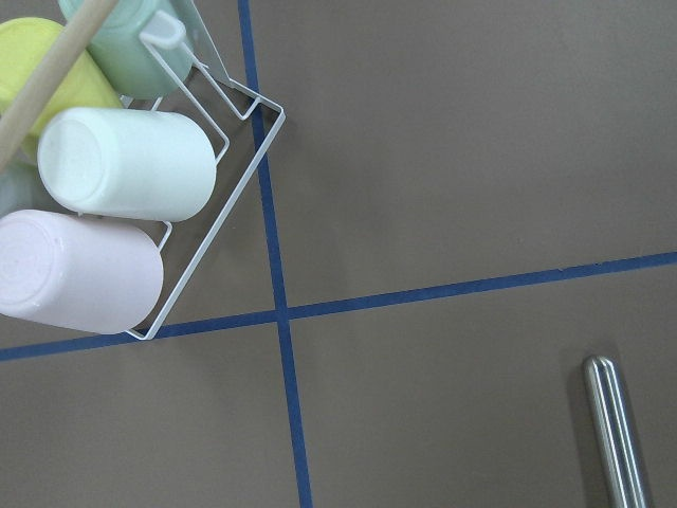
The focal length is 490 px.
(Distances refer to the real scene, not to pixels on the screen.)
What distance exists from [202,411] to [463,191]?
28.6 centimetres

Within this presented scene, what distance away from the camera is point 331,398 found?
1.314 feet

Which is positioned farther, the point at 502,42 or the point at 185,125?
the point at 502,42

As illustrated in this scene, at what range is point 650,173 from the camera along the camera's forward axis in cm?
42.0

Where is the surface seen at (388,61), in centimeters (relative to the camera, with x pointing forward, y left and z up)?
(44.2, -4.5, 17.5)

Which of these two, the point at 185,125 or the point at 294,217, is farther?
the point at 294,217

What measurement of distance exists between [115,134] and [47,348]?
0.788 feet

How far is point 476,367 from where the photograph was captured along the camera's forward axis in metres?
0.401

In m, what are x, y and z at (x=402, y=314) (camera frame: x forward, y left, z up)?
(0.409, -0.053, -0.048)

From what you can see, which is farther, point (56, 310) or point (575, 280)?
point (575, 280)

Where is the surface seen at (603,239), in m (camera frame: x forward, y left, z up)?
(0.413, -0.222, 0.014)

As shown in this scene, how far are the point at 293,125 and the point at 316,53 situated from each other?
71 millimetres

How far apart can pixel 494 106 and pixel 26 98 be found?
352 mm

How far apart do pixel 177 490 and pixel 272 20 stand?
1.358ft

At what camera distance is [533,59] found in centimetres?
43.9

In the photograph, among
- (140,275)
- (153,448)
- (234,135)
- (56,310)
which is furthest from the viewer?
(234,135)

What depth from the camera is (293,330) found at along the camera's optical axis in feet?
1.345

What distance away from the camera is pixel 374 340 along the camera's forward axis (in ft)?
1.334

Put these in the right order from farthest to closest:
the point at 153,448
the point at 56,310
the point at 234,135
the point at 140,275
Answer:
the point at 234,135 → the point at 153,448 → the point at 140,275 → the point at 56,310

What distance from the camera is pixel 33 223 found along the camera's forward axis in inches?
10.15

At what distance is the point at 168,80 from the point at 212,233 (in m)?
0.129

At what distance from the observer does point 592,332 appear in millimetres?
402

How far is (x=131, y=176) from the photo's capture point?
0.906ft
